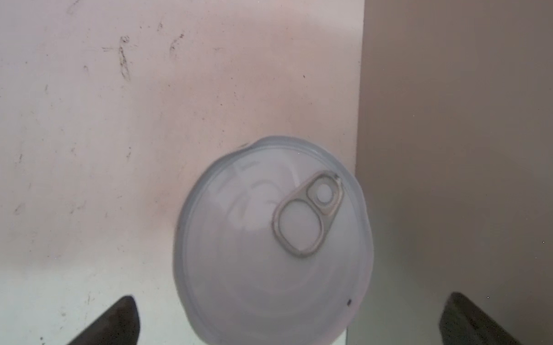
(1) Depth estimate for the spot at pixel (x=350, y=310), please. Reply in plain English.
Solution: About 12.0 centimeters from the camera.
(2) Which is at less depth: the spot at pixel (x=6, y=78) or the spot at pixel (x=278, y=201)? Reply in plain English.
Solution: The spot at pixel (x=278, y=201) is in front.
(3) Compute the depth of the spot at pixel (x=421, y=327) in camera coordinates. Reply in plain English.
Solution: About 13.2 centimeters from the camera.
